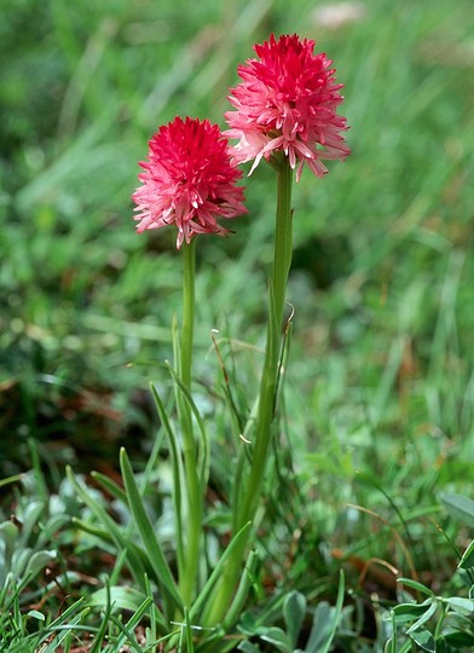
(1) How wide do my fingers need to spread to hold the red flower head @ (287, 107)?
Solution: ~35 millimetres.
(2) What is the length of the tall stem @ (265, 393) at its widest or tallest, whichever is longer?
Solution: ~123 millimetres.
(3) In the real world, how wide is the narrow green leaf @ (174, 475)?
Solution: ~3 millimetres.
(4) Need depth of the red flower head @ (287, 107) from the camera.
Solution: ~307 millimetres.
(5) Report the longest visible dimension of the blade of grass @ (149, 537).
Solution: ~45 millimetres.
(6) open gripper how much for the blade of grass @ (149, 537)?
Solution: ~4 millimetres.
